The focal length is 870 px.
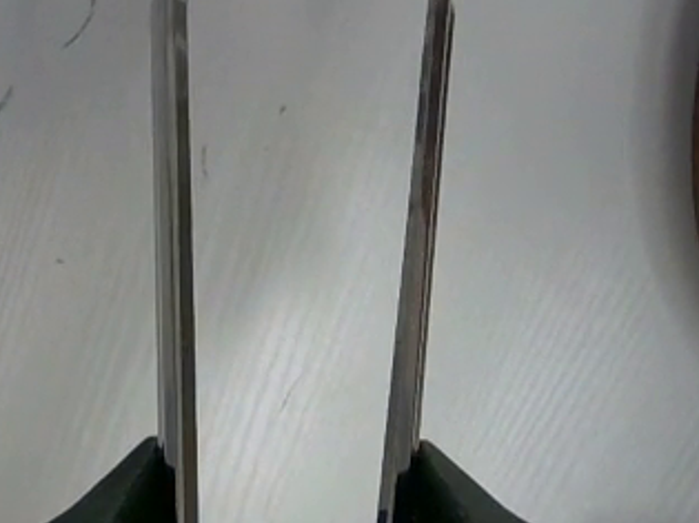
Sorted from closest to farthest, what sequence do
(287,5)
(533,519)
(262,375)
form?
(287,5), (262,375), (533,519)

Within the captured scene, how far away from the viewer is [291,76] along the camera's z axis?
270mm

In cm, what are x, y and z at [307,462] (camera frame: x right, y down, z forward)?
(-1.5, 6.9, 29.5)

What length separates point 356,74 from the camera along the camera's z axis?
0.893 ft

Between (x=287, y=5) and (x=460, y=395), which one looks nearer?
(x=287, y=5)

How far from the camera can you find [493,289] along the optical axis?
290 millimetres

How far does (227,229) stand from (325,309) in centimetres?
4.1

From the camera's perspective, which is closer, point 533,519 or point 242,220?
point 242,220

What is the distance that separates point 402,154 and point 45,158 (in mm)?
110

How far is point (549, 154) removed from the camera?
28.3 centimetres

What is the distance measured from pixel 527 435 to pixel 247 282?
11.1 cm

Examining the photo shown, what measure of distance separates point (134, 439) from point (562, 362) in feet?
0.48

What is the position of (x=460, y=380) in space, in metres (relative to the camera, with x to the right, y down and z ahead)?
(0.037, 0.040, 0.295)

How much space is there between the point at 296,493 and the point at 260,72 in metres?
0.14

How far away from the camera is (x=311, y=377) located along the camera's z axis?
0.29m

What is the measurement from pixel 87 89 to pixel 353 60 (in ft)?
0.26

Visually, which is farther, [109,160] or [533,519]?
[533,519]

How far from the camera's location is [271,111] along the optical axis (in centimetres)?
27.2

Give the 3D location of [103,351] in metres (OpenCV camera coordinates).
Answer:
(-0.080, 0.029, 0.280)

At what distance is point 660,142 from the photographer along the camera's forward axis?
0.939ft

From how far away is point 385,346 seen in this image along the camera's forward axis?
29.0cm

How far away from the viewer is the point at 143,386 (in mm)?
283

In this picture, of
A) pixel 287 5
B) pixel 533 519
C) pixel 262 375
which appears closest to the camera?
pixel 287 5
